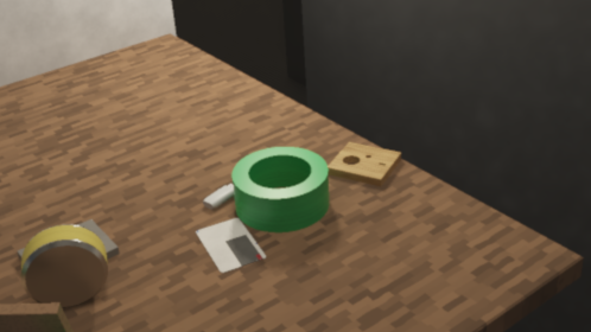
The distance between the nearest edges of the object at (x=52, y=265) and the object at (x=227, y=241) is 0.11 m.
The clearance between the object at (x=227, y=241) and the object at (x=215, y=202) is 0.03 m.
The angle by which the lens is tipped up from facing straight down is 58°.
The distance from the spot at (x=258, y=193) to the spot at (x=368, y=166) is 0.17 m.
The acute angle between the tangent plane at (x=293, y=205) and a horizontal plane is 90°.
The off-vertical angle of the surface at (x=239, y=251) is 90°.
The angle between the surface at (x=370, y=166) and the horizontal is 0°.
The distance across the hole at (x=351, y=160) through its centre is 0.02 m.
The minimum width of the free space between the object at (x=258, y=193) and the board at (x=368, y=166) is 0.03 m.
